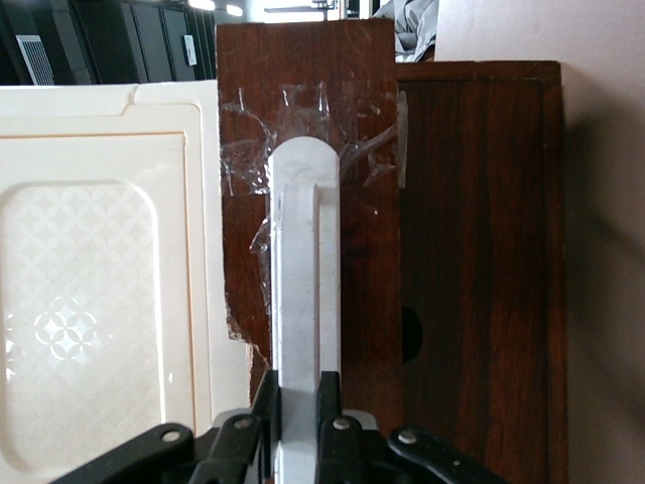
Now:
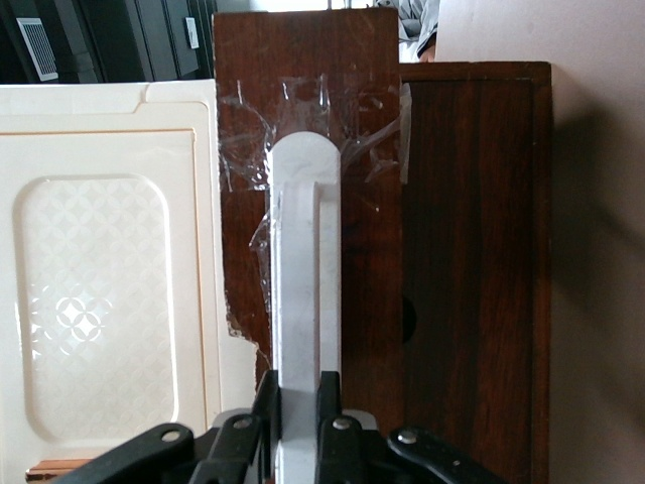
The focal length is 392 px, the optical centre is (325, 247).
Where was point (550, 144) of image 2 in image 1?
[562, 147]
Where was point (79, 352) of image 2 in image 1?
[58, 371]
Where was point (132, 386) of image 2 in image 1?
[116, 408]
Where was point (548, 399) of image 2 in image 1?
[566, 420]
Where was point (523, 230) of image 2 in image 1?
[535, 237]
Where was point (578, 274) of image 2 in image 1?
[597, 284]
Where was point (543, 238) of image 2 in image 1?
[557, 246]
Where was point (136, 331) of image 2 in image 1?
[121, 348]
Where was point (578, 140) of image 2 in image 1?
[594, 141]
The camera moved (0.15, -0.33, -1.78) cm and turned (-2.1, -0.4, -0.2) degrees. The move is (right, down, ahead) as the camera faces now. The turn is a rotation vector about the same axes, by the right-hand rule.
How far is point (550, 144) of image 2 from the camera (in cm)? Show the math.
Match in image 1: (562, 147)
Lens distortion: small
Corrected for the turn = (562, 147) rotated by (2.1, 0.4, 0.2) degrees = (569, 132)
Disparity in x = 569 - 550 = 19 px
Pixels from centre = 569 - 325 = 244 px
Depth = (focal length × move right - pixels from centre × move ahead) / disparity = (392 × 0.15 - 244 × (-1.78)) / 19 = (58.8 - (-434.32)) / 19 = 493.12 / 19 = 26.0 cm
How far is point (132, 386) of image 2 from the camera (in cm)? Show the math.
Match in image 1: (116, 408)
Lens distortion: small
Corrected for the turn = (116, 408) rotated by (2.1, 0.4, 0.2) degrees = (122, 390)
Disparity in x = 122 - 132 = -10 px
Pixels from centre = 122 - 325 = -203 px
Depth = (focal length × move right - pixels from centre × move ahead) / disparity = (392 × 0.15 - (-203) × (-1.78)) / (-10) = (58.8 - 361.34) / (-10) = -302.54 / (-10) = 30.3 cm
